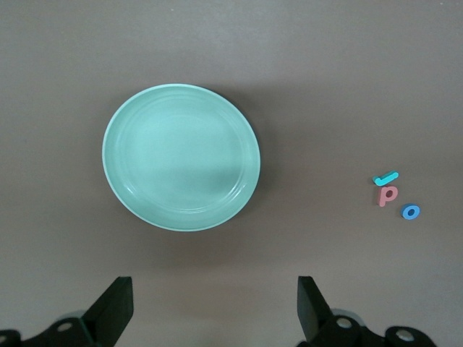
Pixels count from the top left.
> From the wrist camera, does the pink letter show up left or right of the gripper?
Right
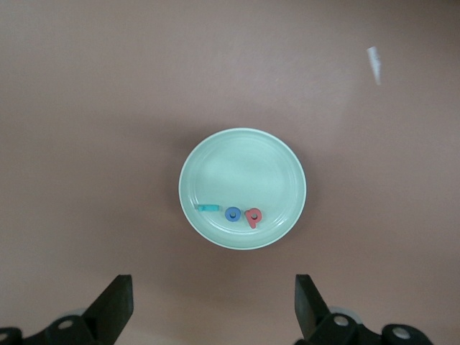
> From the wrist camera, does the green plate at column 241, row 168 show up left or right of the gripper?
Right
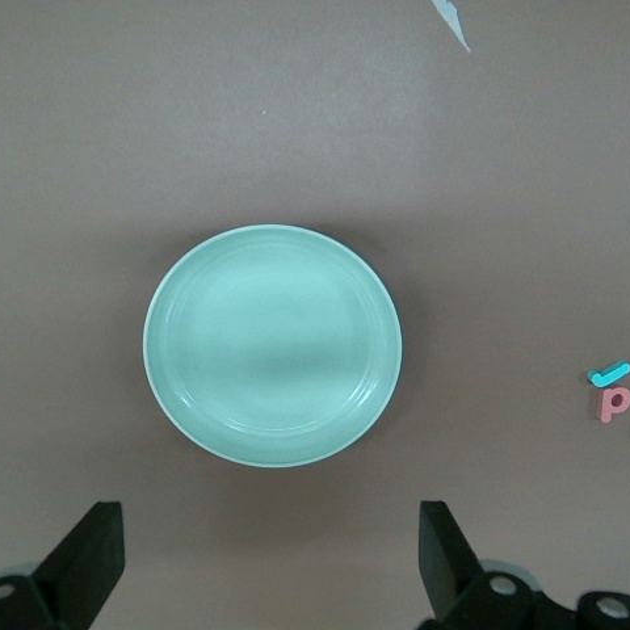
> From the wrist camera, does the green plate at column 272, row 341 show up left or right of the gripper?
Left
